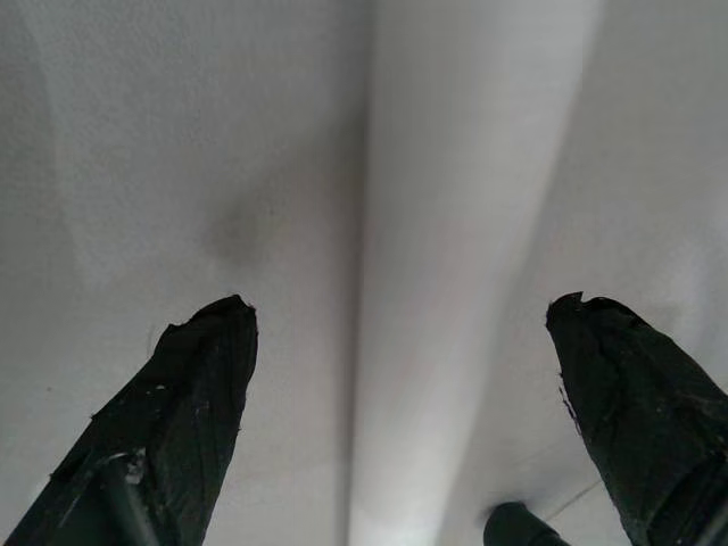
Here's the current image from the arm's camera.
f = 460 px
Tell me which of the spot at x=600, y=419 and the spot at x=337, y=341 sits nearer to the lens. The spot at x=600, y=419 is nearer.
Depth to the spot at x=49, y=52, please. Around 8.0 cm.
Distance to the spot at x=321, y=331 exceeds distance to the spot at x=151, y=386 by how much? Just about 6.4 cm.
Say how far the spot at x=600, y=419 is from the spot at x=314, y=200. My estimate is 7.4 cm.
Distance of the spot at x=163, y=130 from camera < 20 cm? yes
